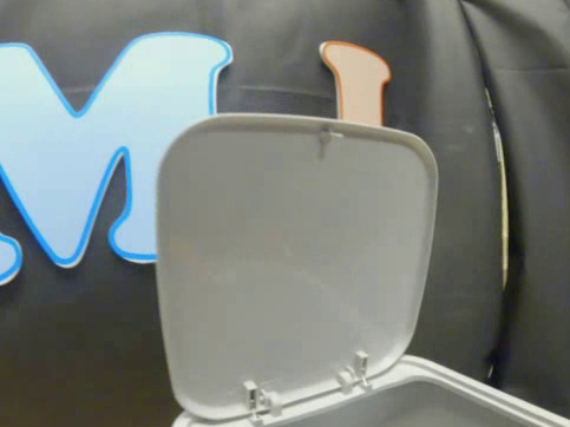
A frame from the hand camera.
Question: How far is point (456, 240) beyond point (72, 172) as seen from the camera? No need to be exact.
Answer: About 12 inches.

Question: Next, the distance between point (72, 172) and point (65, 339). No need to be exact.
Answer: Roughly 8 inches.

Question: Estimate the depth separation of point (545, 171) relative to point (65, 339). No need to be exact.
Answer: Something like 11 inches.

